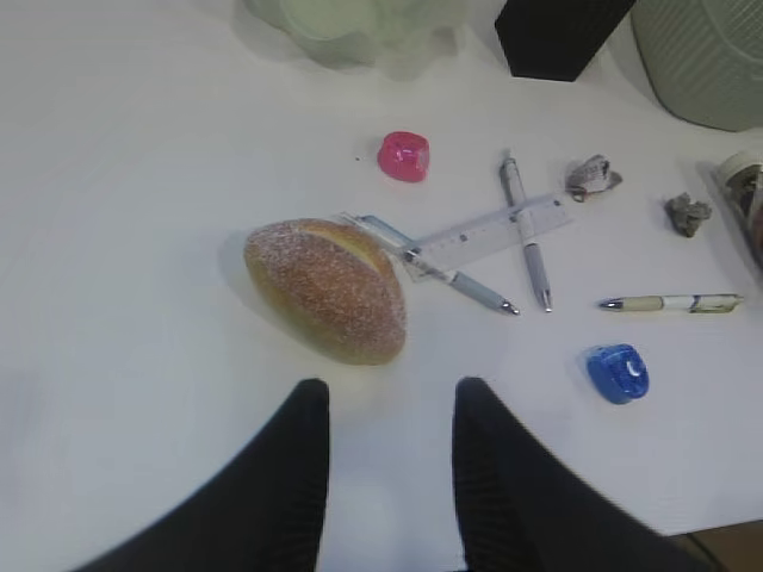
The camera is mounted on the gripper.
Query: quick check: the bread left or right of the tool tip
(A) left
(B) right
Result: A
Query: Sideways move to line up with the blue-grey pen located at (509, 172), please.
(A) left by 10.1 centimetres
(B) right by 10.1 centimetres
Result: B
Query: How far is it, along the gripper's heading, from the fingertips to the blue-grey pen located at (509, 172)?
(A) 18.0 centimetres
(B) 38.4 centimetres
(C) 81.9 centimetres
(D) 8.4 centimetres
Result: B
Query: Along the gripper's forward direction, how far do the fingertips have left to the bread?
(A) 2.4 centimetres
(B) 20.7 centimetres
(C) 5.0 centimetres
(D) 10.1 centimetres
Result: B
